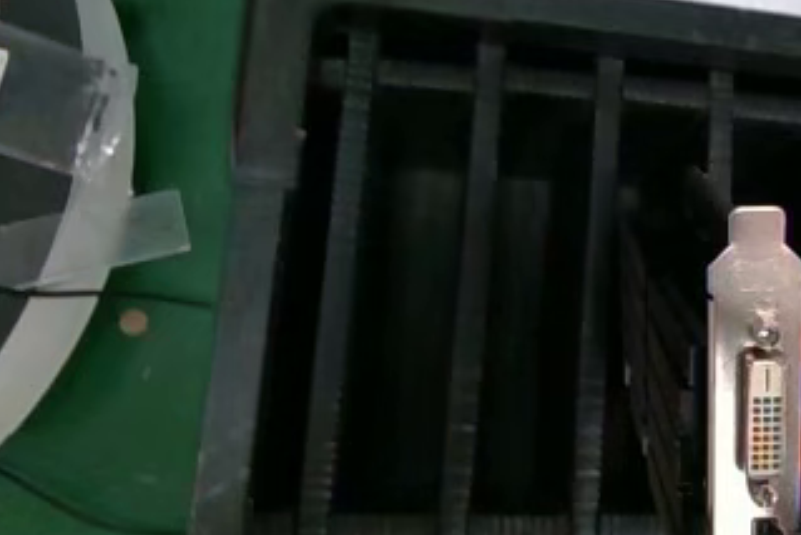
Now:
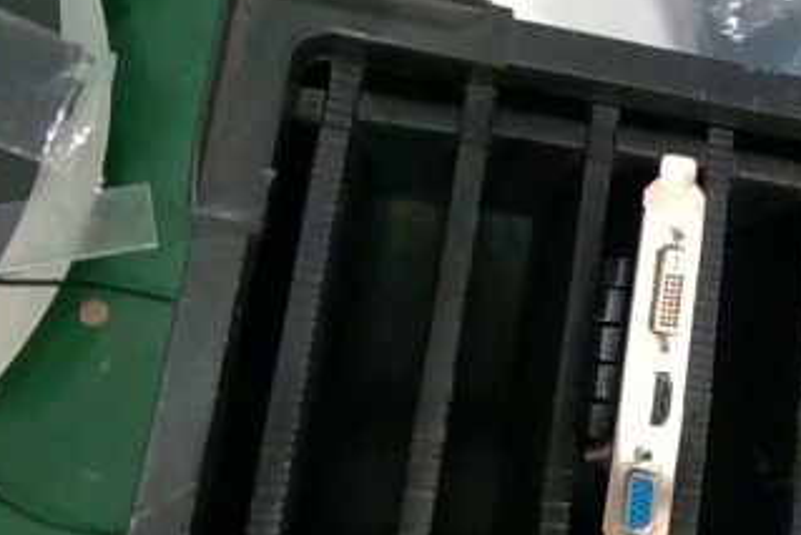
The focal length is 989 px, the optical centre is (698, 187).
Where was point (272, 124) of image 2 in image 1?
[299, 88]
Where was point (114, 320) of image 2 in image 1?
[152, 328]
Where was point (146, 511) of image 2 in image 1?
[211, 449]
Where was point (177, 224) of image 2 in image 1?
[207, 226]
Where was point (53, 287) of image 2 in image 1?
[93, 298]
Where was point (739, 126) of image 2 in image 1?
[738, 68]
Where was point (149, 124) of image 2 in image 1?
[172, 135]
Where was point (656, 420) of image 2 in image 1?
moved
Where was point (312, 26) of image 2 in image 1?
out of view
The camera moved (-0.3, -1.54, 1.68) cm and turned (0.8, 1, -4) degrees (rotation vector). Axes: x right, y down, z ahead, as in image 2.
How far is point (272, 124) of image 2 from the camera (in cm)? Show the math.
Same point in image 1: (299, 88)
Lens distortion: small
Corrected for the turn = (299, 88) rotated by (-0.8, -1, 4) degrees = (287, 73)
Shift in y = 73 - 124 = -51 px
Pixels from centre = 73 - 187 = -114 px
Depth = (focal length * move down - pixels from centre * move ahead) / shift = (989 * (-1.54) - (-114) * 1.68) / (-51) = (-1523.06 - (-191.52)) / (-51) = -1331.54 / (-51) = 26.1 cm
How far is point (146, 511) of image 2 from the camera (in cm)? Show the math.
Same point in image 1: (211, 449)
Lens distortion: small
Corrected for the turn = (211, 449) rotated by (-0.8, -1, 4) degrees = (170, 431)
Shift in y = 431 - 511 = -80 px
Pixels from centre = 431 - 187 = 244 px
Depth = (focal length * move down - pixels from centre * move ahead) / shift = (989 * (-1.54) - 244 * 1.68) / (-80) = (-1523.06 - 409.92) / (-80) = -1932.98 / (-80) = 24.2 cm
